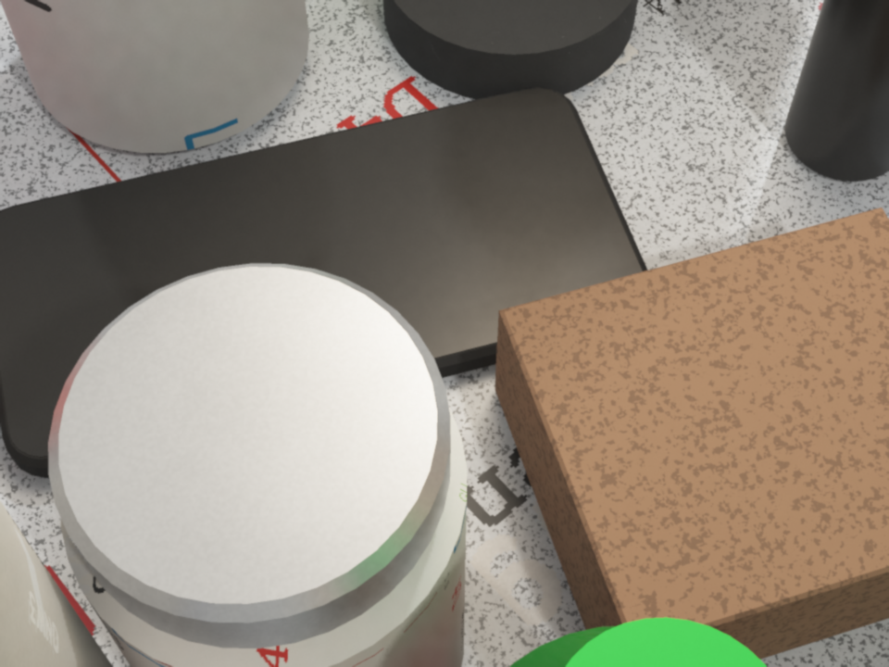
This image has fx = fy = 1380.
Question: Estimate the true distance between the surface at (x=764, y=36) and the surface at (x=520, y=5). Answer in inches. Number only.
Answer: 2.8

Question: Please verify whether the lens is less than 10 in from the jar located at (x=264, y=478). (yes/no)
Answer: Yes.

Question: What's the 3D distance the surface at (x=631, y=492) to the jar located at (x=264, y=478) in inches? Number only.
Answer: 3.7

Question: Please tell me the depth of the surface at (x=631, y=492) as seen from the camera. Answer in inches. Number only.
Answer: 10.6

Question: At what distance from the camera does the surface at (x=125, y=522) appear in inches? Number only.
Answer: 7.7

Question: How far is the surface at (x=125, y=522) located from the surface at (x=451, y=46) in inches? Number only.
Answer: 7.7

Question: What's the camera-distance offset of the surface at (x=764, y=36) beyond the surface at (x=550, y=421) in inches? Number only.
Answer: 4.0

